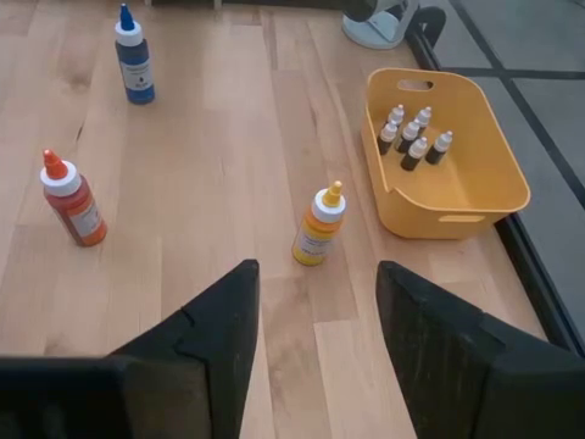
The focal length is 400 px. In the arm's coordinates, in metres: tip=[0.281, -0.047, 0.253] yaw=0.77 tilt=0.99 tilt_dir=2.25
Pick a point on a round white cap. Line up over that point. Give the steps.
Round white cap: pixel (63, 187)
Where the gripper would land: (252, 425)
Error right in the image ≈ -0.164 m
Error up in the image ≈ 0.153 m
Image right, in the arm's axes = (cos(yaw), sin(yaw)) = (cos(0.77), sin(0.77)) = (0.718, 0.696)
Image up, in the arm's axes = (-sin(yaw), cos(yaw)) = (-0.696, 0.718)
Move = error right × image right + error up × image up = -0.164 × (0.718, 0.696) + 0.153 × (-0.696, 0.718) = (-0.224, -0.004) m
Goal = tip + move = (0.281, -0.047) + (-0.224, -0.004) = (0.057, -0.051) m
Length of the move = √((-0.224)² + (-0.004)²) = 0.224 m
Lined up before moving (within 0.02 m)? 0.224 ≥ 0.02, so no
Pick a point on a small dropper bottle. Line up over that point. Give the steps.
Small dropper bottle: pixel (443, 144)
Where the gripper would land: (252, 425)
Error right in the image ≈ 0.217 m
Error up in the image ≈ 0.303 m
Image right, in the arm's axes = (cos(yaw), sin(yaw)) = (cos(0.77), sin(0.77)) = (0.718, 0.696)
Image up, in the arm's axes = (-sin(yaw), cos(yaw)) = (-0.696, 0.718)
Move = error right × image right + error up × image up = 0.217 × (0.718, 0.696) + 0.303 × (-0.696, 0.718) = (-0.055, 0.369) m
Goal = tip + move = (0.281, -0.047) + (-0.055, 0.369) = (0.226, 0.322) m
Length of the move = √((-0.055)² + 0.369²) = 0.373 m
Lined up before moving (within 0.02 m)? 0.373 ≥ 0.02, so no
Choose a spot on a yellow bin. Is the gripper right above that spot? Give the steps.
Yellow bin: pixel (469, 196)
Where the gripper would land: (252, 425)
Error right in the image ≈ 0.252 m
Error up in the image ≈ 0.246 m
Image right, in the arm's axes = (cos(yaw), sin(yaw)) = (cos(0.77), sin(0.77)) = (0.718, 0.696)
Image up, in the arm's axes = (-sin(yaw), cos(yaw)) = (-0.696, 0.718)
Move = error right × image right + error up × image up = 0.252 × (0.718, 0.696) + 0.246 × (-0.696, 0.718) = (0.010, 0.352) m
Goal = tip + move = (0.281, -0.047) + (0.010, 0.352) = (0.291, 0.305) m
Length of the move = √(0.010² + 0.352²) = 0.352 m
Lined up (within 0.02 m)? 0.352 ≥ 0.02, so no
